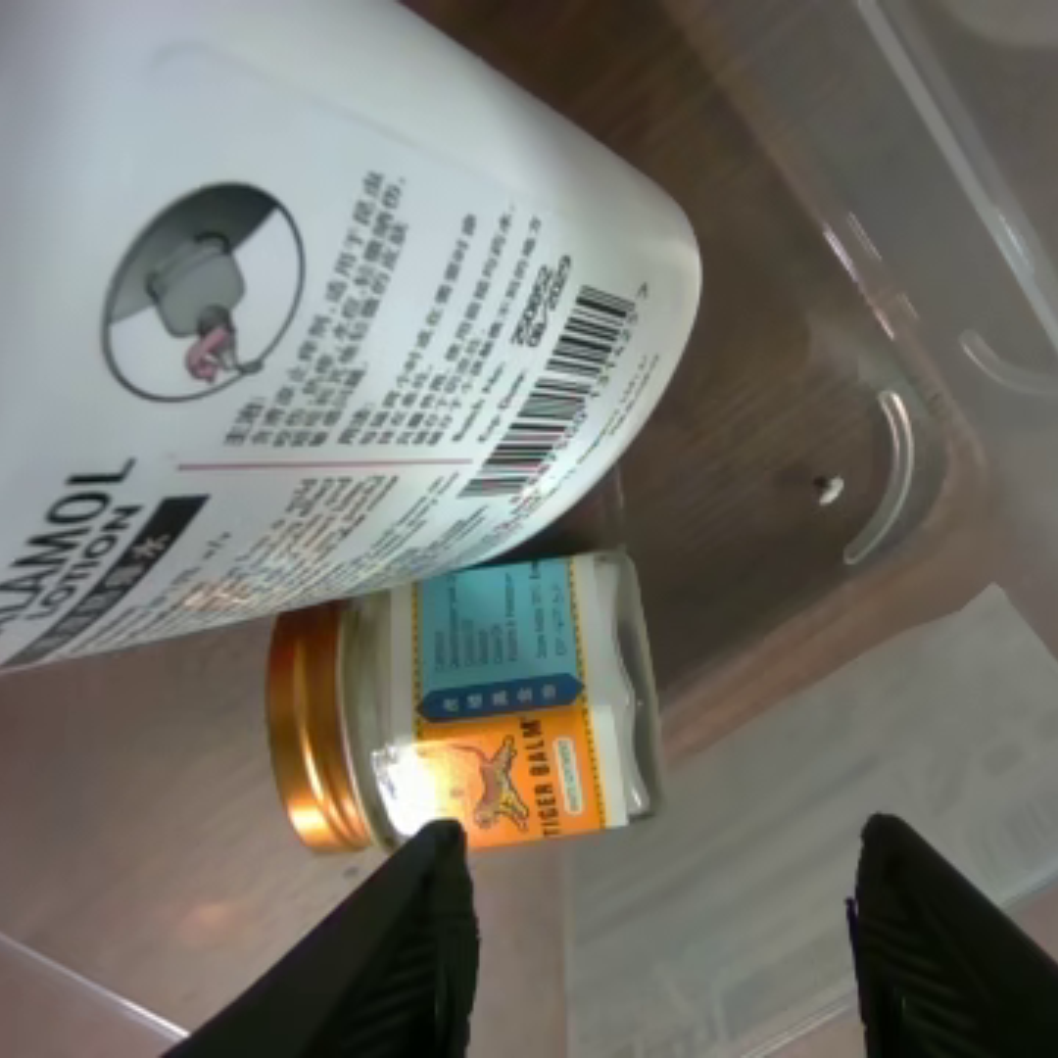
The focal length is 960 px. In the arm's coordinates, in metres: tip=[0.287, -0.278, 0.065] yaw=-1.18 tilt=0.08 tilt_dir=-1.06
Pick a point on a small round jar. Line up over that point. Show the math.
Small round jar: at (477, 733)
Where the gripper would land: (642, 640)
Error right in the picture ≈ -0.022 m
Error up in the picture ≈ -0.007 m
Picture right, in the arm's axes = (cos(yaw), sin(yaw)) = (cos(-1.18), sin(-1.18)) = (0.381, -0.925)
Picture up, in the arm's axes = (-sin(yaw), cos(yaw)) = (0.925, 0.381)
Move = error right · picture right + error up · picture up = -0.022 · (0.381, -0.925) + (-0.007) · (0.925, 0.381) = (-0.015, 0.018) m
New position = tip + move = (0.287, -0.278) + (-0.015, 0.018) = (0.272, -0.260) m
Length of the move = √((-0.015)² + 0.018²) = 0.023 m
Lined up to begin with (within 0.02 m)? 0.023 ≥ 0.02, so no
